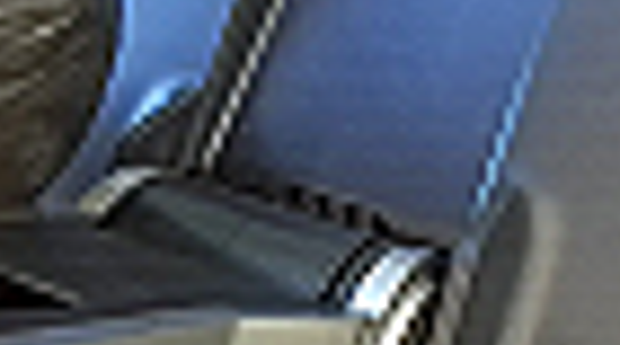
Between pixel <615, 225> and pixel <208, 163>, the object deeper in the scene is pixel <208, 163>.
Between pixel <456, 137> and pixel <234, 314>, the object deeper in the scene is pixel <456, 137>.
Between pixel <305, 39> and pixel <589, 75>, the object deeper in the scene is pixel <305, 39>.
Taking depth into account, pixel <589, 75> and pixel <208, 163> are 0.238 m apart.
